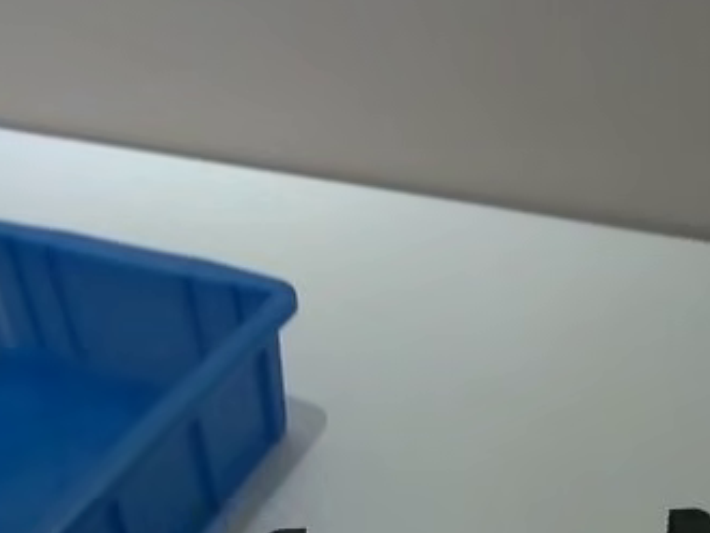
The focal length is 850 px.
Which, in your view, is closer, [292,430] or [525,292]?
[292,430]

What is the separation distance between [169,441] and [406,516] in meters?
0.107

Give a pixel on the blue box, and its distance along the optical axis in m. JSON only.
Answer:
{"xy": [37, 454], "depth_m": 0.385}

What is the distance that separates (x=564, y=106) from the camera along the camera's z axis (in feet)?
1.744

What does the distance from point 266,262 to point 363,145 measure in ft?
0.433

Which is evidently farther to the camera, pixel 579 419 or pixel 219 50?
pixel 219 50

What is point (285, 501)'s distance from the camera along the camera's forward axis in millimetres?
357

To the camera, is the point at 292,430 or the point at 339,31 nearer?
the point at 292,430

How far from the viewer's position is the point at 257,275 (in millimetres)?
373

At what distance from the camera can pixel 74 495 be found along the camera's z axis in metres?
0.268

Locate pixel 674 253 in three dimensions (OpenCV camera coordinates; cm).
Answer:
(19.8, -0.8, 50.9)

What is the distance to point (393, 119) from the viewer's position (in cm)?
58.9

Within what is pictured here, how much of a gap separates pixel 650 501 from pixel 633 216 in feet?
0.817

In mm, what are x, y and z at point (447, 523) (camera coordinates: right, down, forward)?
(38, 106, 342)

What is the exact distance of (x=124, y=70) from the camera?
65.8 centimetres

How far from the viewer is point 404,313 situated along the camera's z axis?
472 millimetres

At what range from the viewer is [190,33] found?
621mm

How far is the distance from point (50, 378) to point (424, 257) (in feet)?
0.715
